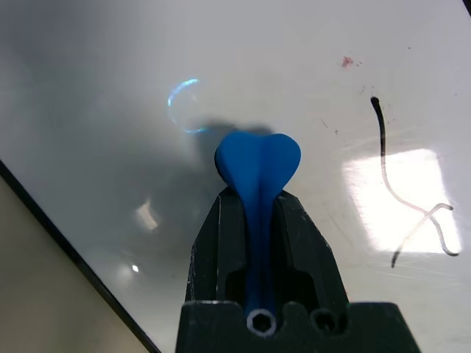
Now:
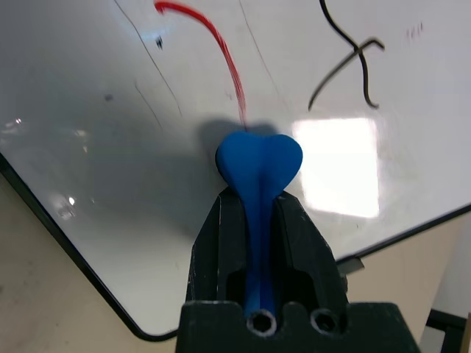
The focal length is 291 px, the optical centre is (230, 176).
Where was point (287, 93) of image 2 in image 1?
[360, 237]
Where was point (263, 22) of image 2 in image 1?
[329, 188]
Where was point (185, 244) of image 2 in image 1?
out of view
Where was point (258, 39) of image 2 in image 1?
[327, 201]
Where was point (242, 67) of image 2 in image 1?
[318, 224]
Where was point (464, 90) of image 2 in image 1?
out of view
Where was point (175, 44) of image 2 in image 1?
hidden
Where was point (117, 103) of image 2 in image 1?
hidden
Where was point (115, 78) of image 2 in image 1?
hidden
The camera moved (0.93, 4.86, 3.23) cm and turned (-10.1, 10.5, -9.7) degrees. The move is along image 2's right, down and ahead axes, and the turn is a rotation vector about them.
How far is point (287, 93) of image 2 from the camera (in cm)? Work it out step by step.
In image 1: (360, 237)
Lens distortion: small
Without the rotation = (360, 237) rotated by (10.1, -10.5, 9.7) degrees = (291, 198)
Disparity in y = 198 − 93 = 105 px
Pixels from centre = 198 − 176 = 22 px
Depth = (focal length × move down − pixels from centre × move ahead) ÷ disparity = (291 × 4.86 − 22 × 3.23) ÷ 105 = (1414.26 − 71.06) ÷ 105 = 1343.2 ÷ 105 = 12.8 cm
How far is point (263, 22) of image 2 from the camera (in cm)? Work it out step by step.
In image 1: (329, 188)
Lens distortion: small
Without the rotation = (329, 188) rotated by (10.1, -10.5, 9.7) degrees = (274, 149)
Disparity in y = 149 − 22 = 127 px
Pixels from centre = 149 − 176 = -27 px
Depth = (focal length × move down − pixels from centre × move ahead) ÷ disparity = (291 × 4.86 − (-27) × 3.23) ÷ 127 = (1414.26 − (-87.21)) ÷ 127 = 1501.47 ÷ 127 = 11.8 cm
